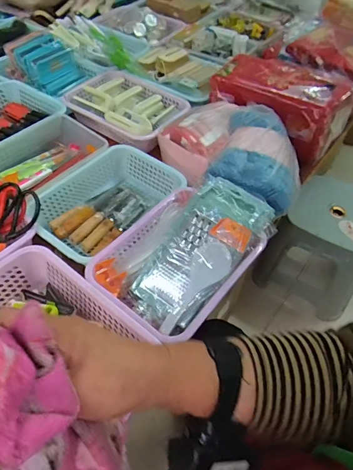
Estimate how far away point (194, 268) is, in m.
0.61
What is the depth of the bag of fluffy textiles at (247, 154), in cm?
82.8
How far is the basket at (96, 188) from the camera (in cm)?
79.3
